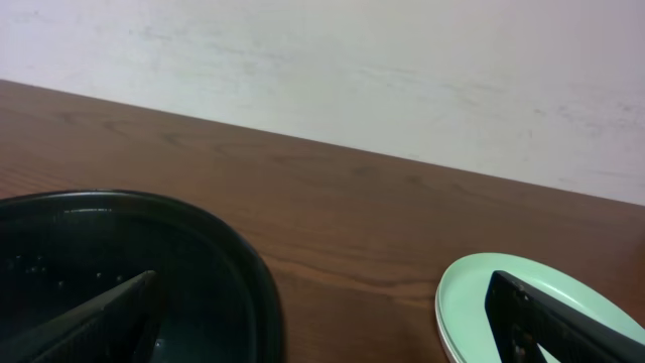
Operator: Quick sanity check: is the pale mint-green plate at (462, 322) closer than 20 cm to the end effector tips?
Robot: no
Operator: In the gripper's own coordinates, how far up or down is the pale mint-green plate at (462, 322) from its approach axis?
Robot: down by 17.1 cm
